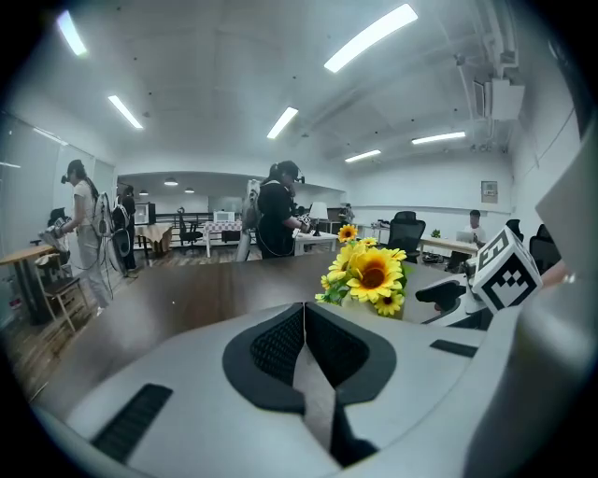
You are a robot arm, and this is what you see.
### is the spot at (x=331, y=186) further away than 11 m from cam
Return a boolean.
false

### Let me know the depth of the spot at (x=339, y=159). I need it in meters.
4.66 m

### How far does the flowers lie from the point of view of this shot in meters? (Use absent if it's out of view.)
0.21 m

